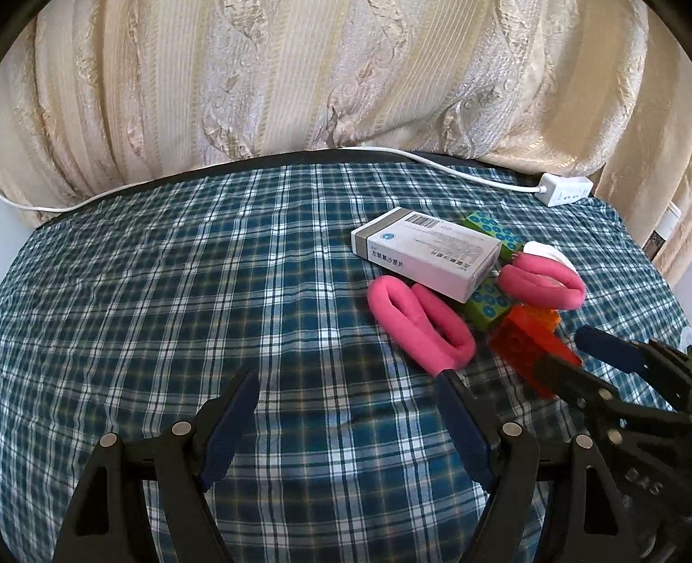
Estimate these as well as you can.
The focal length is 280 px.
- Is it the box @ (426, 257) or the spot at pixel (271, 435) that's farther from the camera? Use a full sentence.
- Of the box @ (426, 257) and the spot at pixel (271, 435), the one sitting further away is the box @ (426, 257).
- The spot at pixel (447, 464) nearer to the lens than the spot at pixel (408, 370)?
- Yep
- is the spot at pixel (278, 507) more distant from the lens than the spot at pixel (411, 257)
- Nope
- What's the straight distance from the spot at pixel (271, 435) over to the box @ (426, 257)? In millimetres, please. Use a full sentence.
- The estimated distance from the box @ (426, 257) to the spot at pixel (271, 435) is 142 mm.
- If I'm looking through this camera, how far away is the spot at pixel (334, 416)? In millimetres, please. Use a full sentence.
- Measured from the camera, the spot at pixel (334, 416) is 138 mm away.
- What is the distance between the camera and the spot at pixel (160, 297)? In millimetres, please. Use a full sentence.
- The camera's distance to the spot at pixel (160, 297) comes out to 190 mm.
